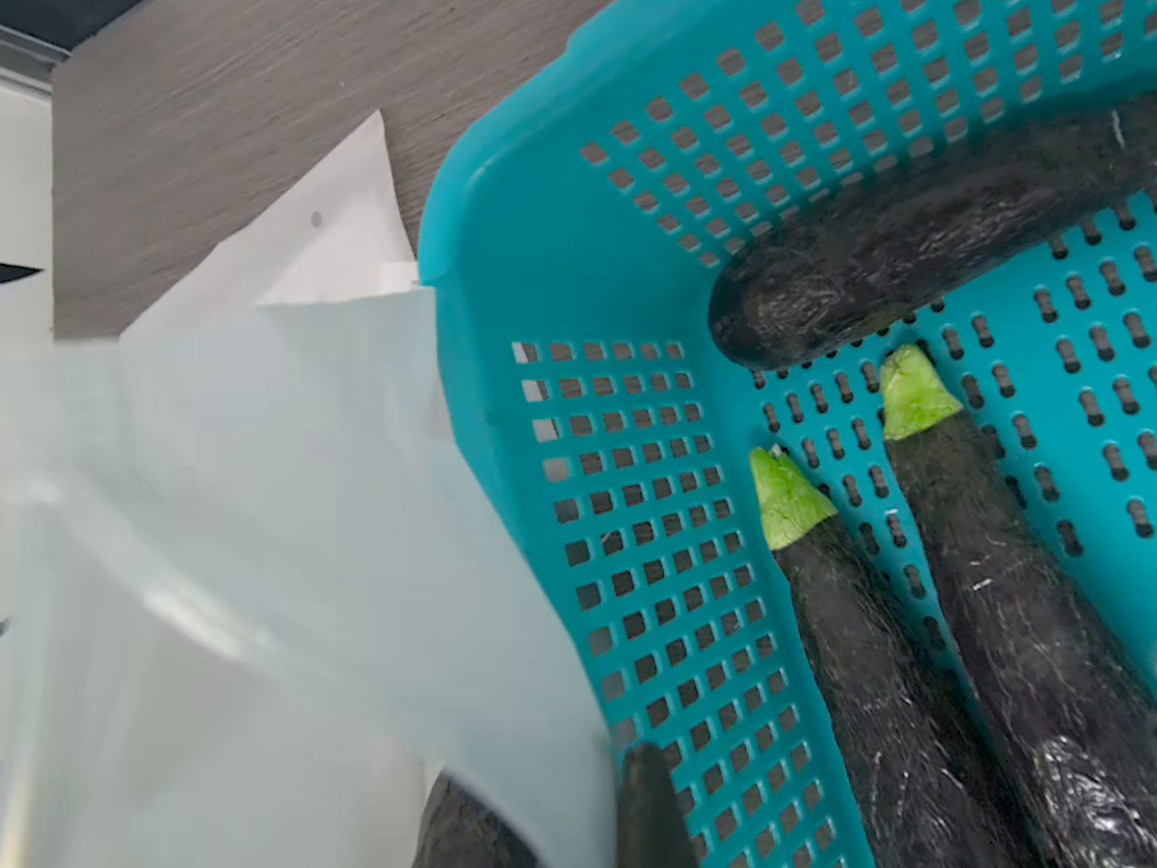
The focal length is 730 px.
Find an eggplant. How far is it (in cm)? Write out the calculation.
Location: (1103, 772)
Endpoints: (991, 732), (1124, 651)
Size in pixels = √((1124 - 991)² + (732 - 651)²) = 156 px
Real size ≈ 3.7 cm
Depth = focal length × real size / size in pixels = 730 × 3.7 / 156 = 17.3 cm
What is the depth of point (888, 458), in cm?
23.7
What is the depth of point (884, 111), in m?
0.20
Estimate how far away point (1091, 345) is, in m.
0.21
